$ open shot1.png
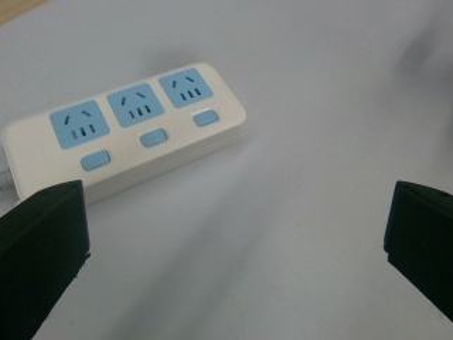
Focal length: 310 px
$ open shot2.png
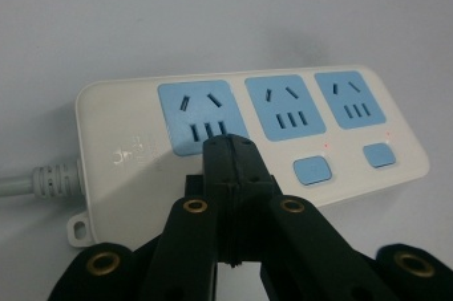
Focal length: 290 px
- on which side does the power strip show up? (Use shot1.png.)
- left
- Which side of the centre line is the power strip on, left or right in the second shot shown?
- right
